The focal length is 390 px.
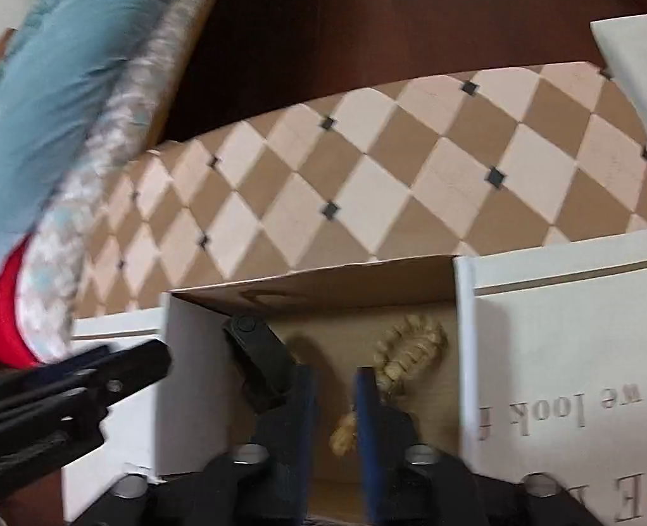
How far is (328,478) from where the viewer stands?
0.224 metres

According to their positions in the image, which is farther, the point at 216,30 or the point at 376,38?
the point at 216,30

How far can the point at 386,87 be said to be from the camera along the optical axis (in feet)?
0.998

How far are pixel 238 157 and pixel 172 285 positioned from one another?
133 millimetres

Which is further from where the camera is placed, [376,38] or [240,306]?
[376,38]

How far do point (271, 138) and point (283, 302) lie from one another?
0.560 ft

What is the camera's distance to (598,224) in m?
0.202

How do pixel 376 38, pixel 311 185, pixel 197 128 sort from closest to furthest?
pixel 311 185
pixel 376 38
pixel 197 128

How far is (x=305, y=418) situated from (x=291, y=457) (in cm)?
1.6

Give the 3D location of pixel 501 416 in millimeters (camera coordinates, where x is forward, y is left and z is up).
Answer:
(195, -102, -87)

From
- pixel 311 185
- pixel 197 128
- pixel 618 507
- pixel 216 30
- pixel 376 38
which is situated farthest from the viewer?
pixel 216 30

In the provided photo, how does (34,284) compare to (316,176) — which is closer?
(316,176)

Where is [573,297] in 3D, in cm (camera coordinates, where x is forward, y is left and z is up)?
(19.7, -14.8, -1.9)

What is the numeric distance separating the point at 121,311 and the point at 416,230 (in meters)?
0.295

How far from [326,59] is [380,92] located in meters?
0.842

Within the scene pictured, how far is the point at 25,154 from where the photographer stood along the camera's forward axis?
405 mm

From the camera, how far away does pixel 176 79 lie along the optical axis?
634mm

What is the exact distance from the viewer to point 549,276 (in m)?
0.207

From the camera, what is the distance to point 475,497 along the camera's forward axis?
6.0 centimetres

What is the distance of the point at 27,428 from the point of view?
3.12 inches

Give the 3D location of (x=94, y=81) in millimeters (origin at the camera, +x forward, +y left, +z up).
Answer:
(468, 344, 275)

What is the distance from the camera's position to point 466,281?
0.160m

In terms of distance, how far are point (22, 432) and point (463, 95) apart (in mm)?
326
